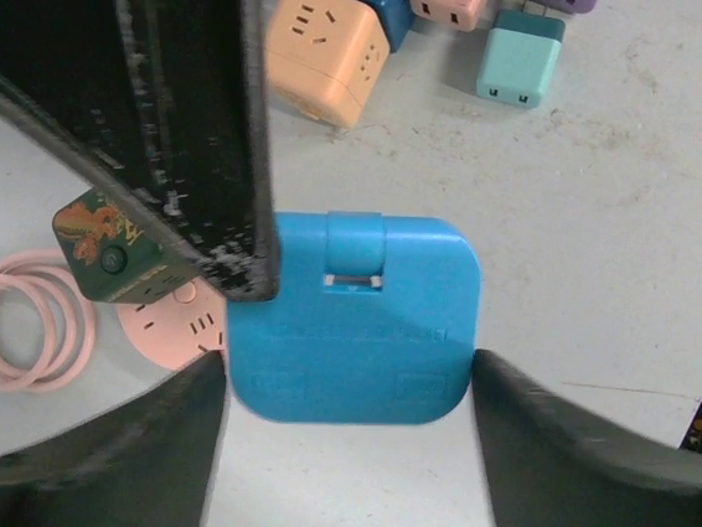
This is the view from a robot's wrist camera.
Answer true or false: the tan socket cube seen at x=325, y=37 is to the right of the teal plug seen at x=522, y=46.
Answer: false
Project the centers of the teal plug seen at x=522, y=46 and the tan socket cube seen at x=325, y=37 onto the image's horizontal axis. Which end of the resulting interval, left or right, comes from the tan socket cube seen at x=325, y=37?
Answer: left
